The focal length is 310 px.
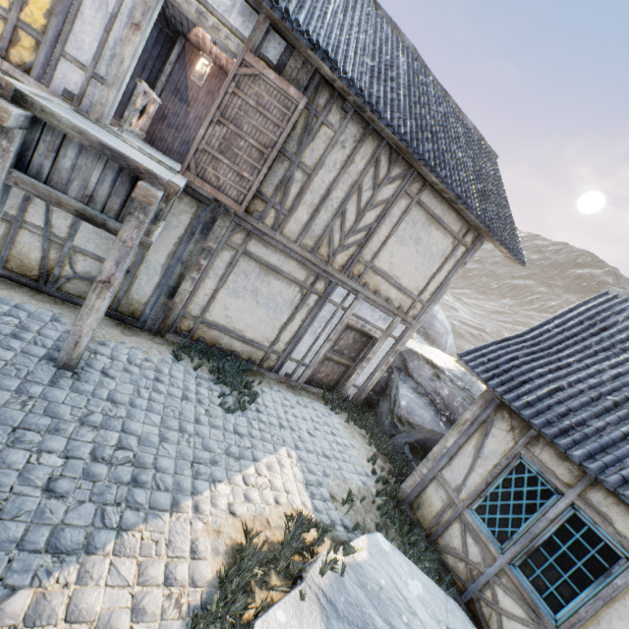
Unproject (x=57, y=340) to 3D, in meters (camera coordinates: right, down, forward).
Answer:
(-3.96, 0.40, 4.85)

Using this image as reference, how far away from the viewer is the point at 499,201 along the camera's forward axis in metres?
8.53

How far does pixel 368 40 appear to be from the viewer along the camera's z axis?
6.23 m

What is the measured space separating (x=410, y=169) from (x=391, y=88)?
157 centimetres

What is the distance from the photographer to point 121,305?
6105 mm

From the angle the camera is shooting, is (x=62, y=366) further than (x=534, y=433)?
No

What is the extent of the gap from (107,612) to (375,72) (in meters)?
8.35

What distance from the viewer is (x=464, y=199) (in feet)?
21.8

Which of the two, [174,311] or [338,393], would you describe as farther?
[338,393]

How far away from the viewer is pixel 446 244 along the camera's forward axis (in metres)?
7.81

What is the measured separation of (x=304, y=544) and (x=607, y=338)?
20.8 feet

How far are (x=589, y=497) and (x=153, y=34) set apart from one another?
13918 mm

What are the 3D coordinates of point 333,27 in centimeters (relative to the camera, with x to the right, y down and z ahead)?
(32, -487, 533)

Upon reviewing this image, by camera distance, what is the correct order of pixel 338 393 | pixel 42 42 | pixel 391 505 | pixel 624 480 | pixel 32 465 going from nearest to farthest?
pixel 32 465 → pixel 624 480 → pixel 42 42 → pixel 391 505 → pixel 338 393

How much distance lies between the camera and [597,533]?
4.09 m

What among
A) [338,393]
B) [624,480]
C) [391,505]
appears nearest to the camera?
[624,480]

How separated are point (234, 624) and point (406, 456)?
6.00 meters

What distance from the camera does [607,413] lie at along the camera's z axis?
462 cm

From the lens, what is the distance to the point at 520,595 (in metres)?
4.42

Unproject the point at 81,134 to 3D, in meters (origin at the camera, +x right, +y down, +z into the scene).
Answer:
(-2.57, -1.98, 3.46)

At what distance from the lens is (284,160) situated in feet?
19.4

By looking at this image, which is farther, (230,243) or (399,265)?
(399,265)

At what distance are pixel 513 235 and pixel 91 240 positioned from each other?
9.50 m
